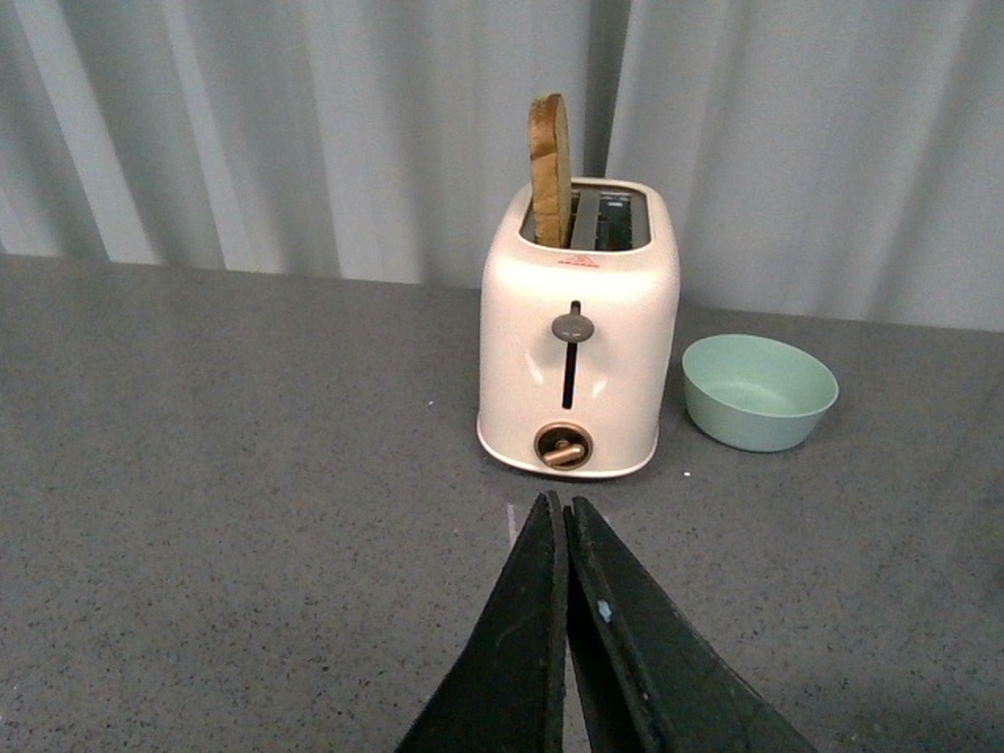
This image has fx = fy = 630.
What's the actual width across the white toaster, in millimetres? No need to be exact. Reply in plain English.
120 mm, roughly.

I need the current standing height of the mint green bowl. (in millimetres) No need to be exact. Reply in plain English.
It's 47 mm tall.

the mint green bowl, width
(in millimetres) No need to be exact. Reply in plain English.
roughly 114 mm

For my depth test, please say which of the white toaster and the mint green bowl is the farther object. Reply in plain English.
I think the mint green bowl.

